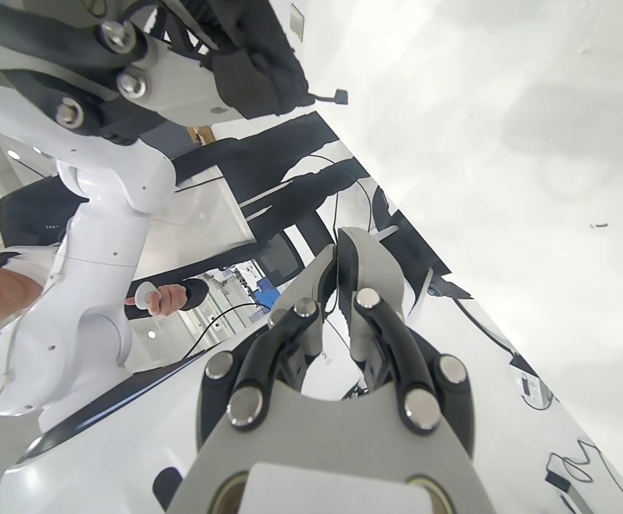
What distance separates the spot at pixel (523, 465) from the camera? Round it. Say it as you would aloud.
=> One hundred seventy-eight centimetres
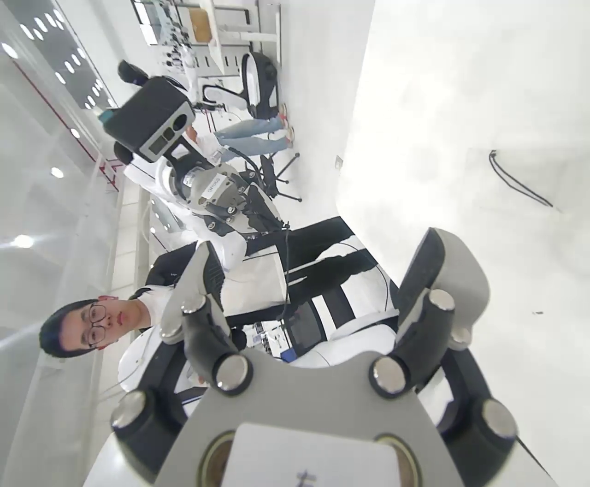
What distance separates the spot at pixel (390, 121) from the camera? Round it. Say it as you would aloud.
=> Thirty-nine centimetres
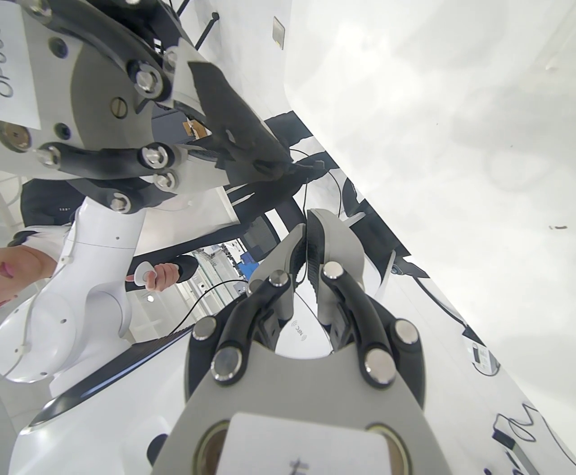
What distance separates the spot at pixel (146, 423) from the camera? Round it. Say it as you would aloud.
=> Twenty-six centimetres
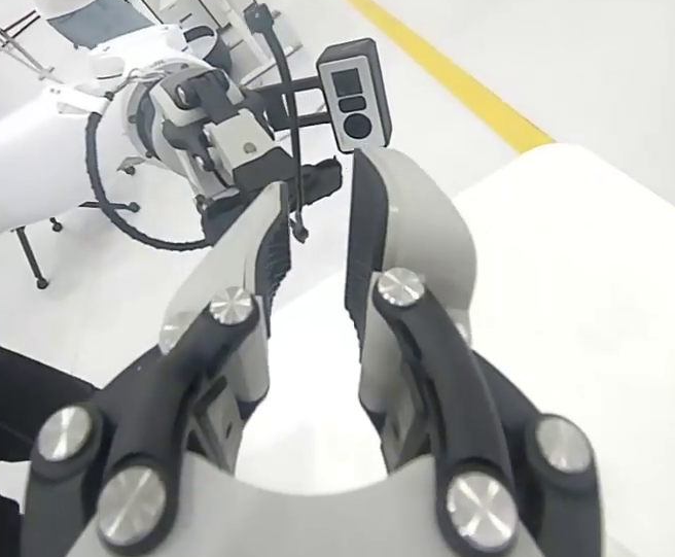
What distance separates the spot at pixel (613, 92) from the camera? Round it. Say it as you would aloud.
=> One hundred thirty-four centimetres
